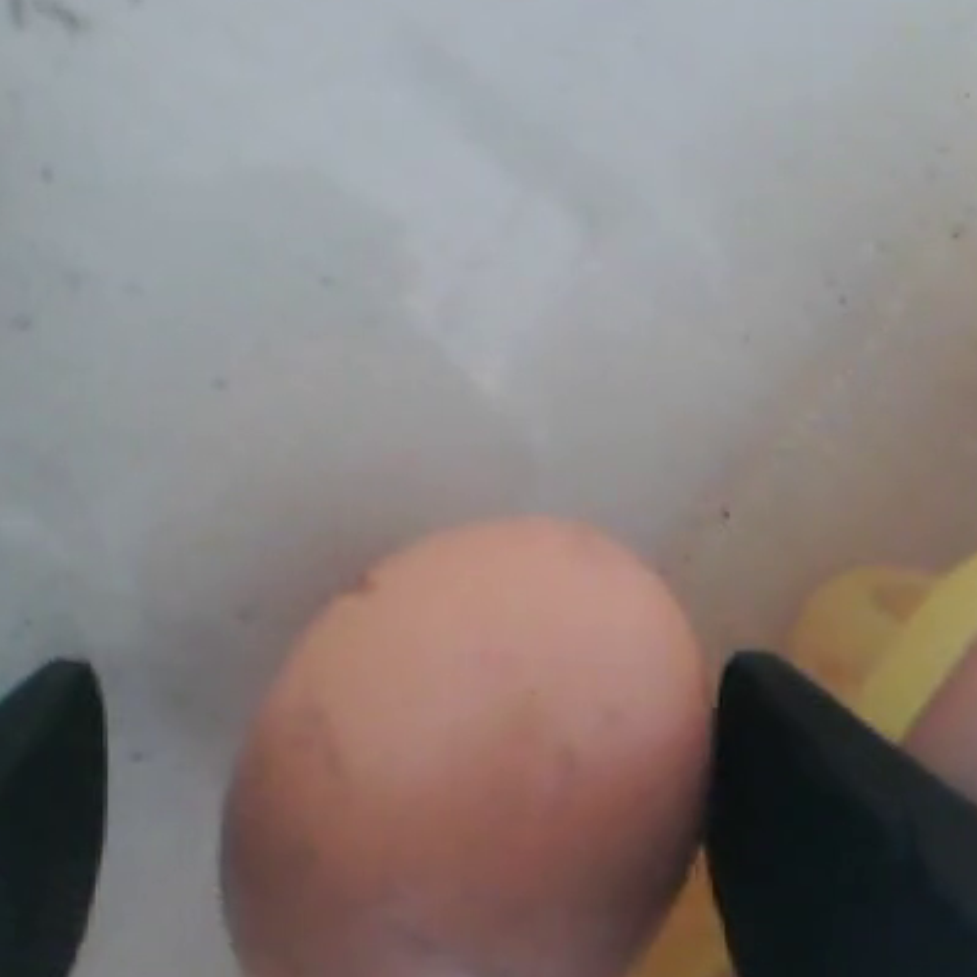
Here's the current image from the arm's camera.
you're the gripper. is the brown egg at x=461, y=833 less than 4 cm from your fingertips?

yes

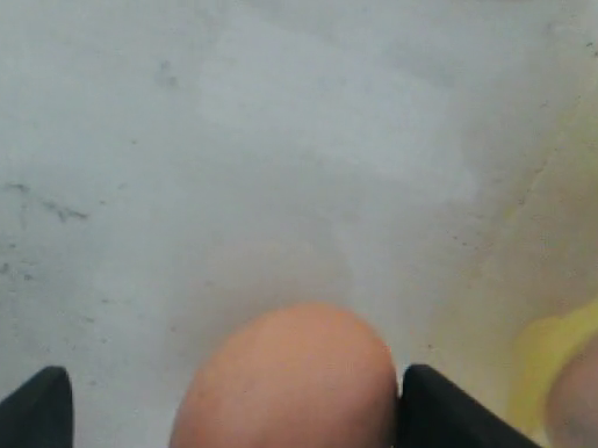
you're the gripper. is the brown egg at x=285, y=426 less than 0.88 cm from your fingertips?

no

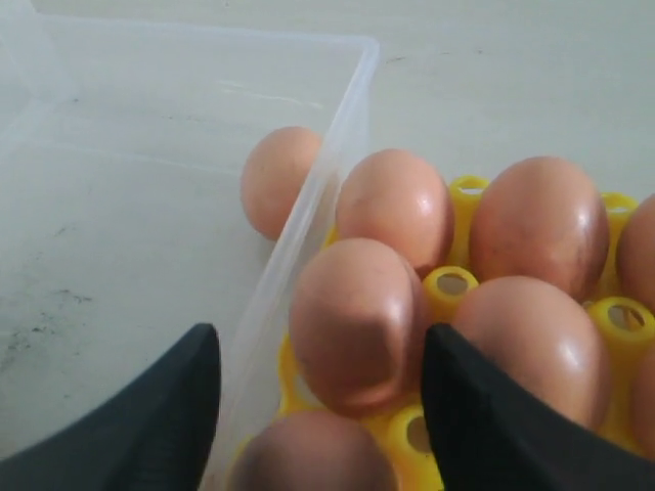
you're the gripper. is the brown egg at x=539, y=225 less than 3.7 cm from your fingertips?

no

